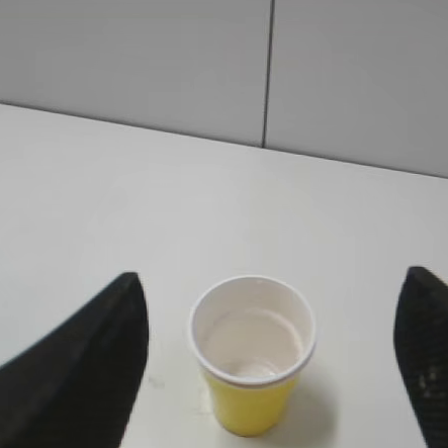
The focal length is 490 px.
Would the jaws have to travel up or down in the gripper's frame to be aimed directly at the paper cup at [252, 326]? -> down
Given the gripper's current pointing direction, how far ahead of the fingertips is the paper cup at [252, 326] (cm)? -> 16.0
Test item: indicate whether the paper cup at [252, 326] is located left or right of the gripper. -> left
